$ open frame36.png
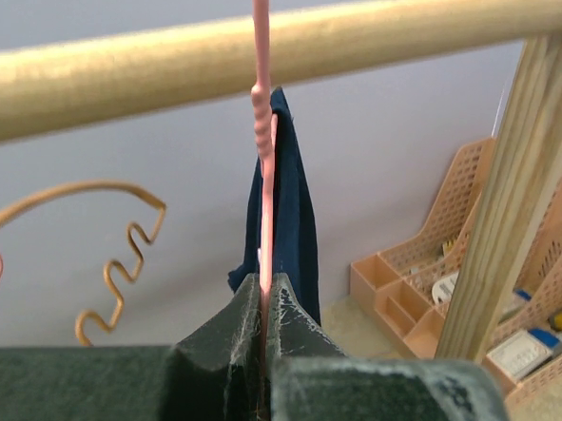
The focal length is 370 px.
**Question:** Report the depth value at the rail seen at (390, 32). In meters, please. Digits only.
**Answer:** 0.158

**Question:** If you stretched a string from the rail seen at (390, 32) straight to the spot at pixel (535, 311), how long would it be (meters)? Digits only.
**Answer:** 0.638

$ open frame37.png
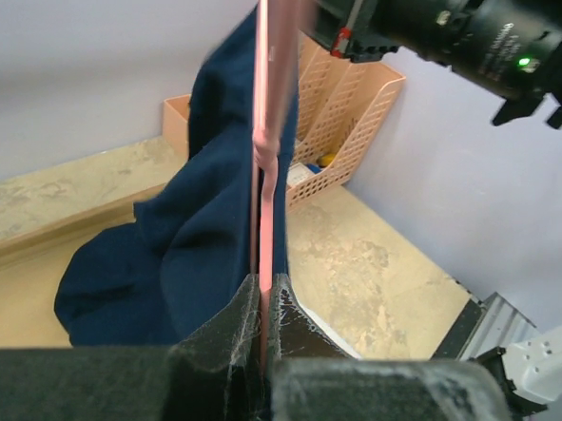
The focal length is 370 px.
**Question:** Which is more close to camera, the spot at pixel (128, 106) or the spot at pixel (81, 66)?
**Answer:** spot at pixel (81, 66)

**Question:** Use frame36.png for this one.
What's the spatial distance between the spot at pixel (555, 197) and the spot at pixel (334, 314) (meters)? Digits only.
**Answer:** 0.444

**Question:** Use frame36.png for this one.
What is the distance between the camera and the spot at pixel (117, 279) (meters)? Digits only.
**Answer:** 0.530

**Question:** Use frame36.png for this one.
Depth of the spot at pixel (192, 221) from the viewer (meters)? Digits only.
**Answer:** 0.538

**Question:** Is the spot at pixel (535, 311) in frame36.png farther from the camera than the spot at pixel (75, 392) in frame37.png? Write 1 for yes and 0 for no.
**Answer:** 1

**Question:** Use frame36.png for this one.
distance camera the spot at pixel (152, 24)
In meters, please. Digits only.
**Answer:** 0.406

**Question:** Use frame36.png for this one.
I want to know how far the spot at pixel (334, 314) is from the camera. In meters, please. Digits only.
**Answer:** 0.728

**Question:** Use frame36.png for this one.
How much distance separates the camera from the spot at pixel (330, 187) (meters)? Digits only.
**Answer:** 0.616

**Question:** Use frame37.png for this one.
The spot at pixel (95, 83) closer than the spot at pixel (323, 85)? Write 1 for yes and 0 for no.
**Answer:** 1

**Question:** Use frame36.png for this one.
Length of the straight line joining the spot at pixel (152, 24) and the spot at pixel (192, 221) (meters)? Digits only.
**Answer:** 0.255

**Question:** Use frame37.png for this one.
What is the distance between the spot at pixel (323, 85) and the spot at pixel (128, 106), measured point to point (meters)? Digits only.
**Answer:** 0.421

